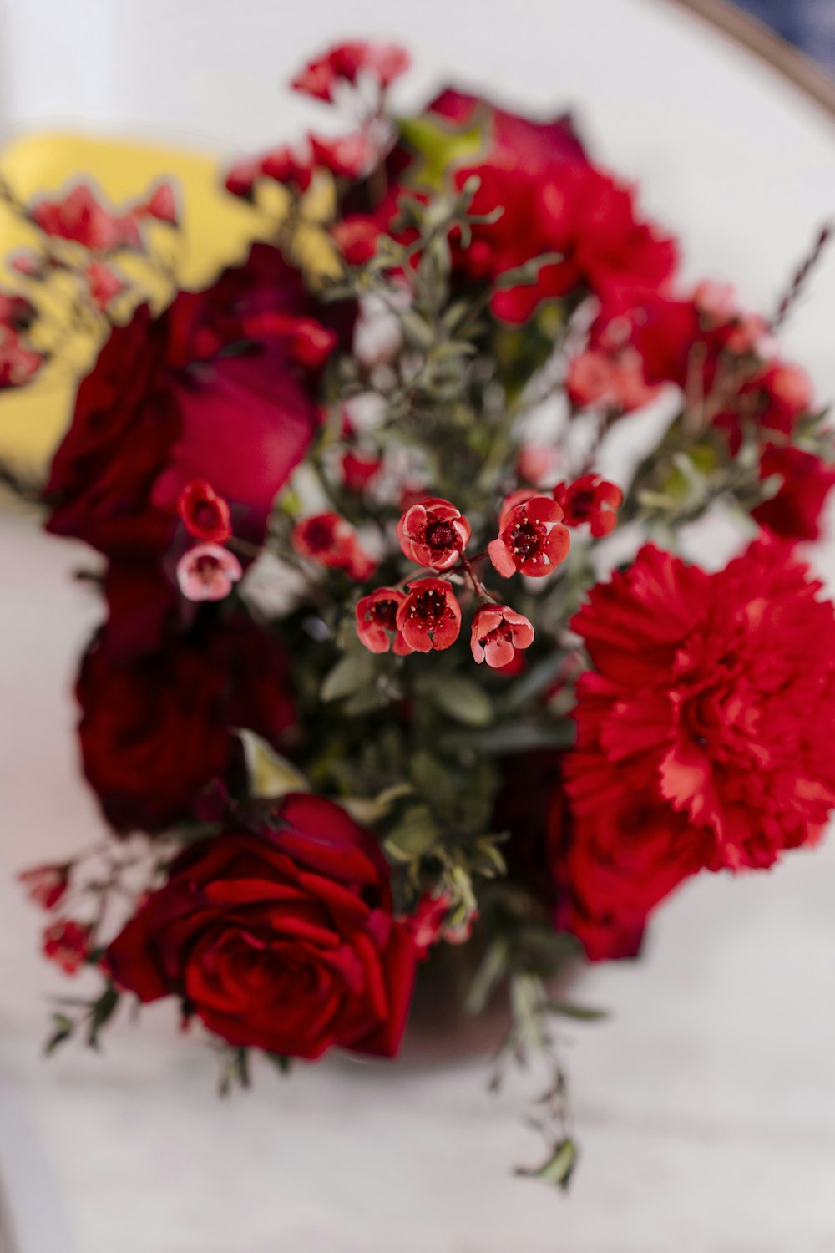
- How far do you reckon the cluster of tiny red flowers at <508, 555> is from the small red waxflower at <528, 536>? In centimetres, please.
- That's roughly 0.6cm.
- For a 3cm opening, is the small red waxflower at <528, 536> narrow enough? (yes/no)
- yes
- Estimate the actual length of the cluster of tiny red flowers at <508, 555>. In centimetres, please.
- Best guess, 4.7cm.
- What would the dark red bloom at <189, 415> measure tip to tip? In centimetres, please.
- About 6.6cm, I think.
- Camera-to-cluster of tiny red flowers at <508, 555> range? In centimetres, please.
- The cluster of tiny red flowers at <508, 555> sits about 23.4cm away.
